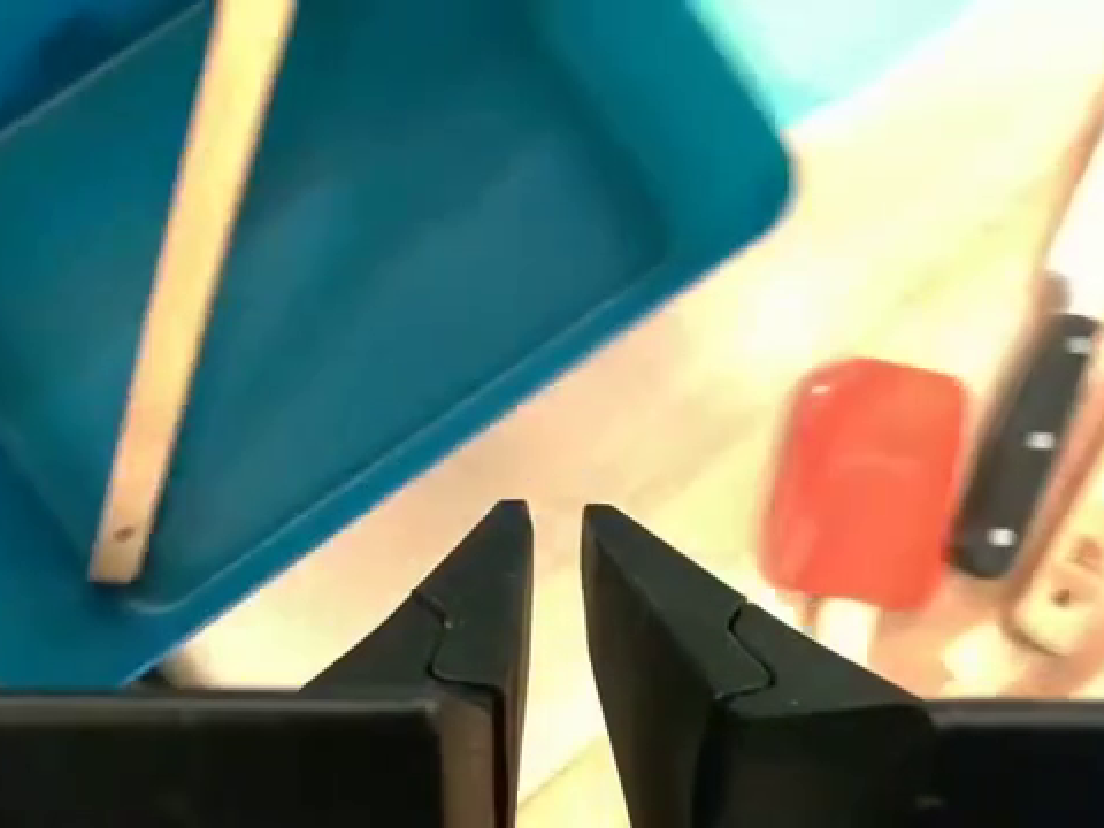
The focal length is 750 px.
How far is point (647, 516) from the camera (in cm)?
26.3
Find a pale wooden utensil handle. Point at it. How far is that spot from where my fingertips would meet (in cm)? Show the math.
Where the fingertips would meet: pixel (554, 552), depth ≈ 11.0 cm
Pale wooden utensil handle: pixel (217, 127), depth ≈ 20.6 cm
Forward = object depth − fingertip depth = 20.6 − 11.0 = 9.6 cm
Right of the fingertips ≈ -8.5 cm
Down from the fingertips ≈ -10.1 cm
Distance = √(forward² + right² + down²) = √(9.6² + (-8.5)² + (-10.1)²) = 16.3 cm
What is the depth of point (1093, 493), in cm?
26.7
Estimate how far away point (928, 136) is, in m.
0.274
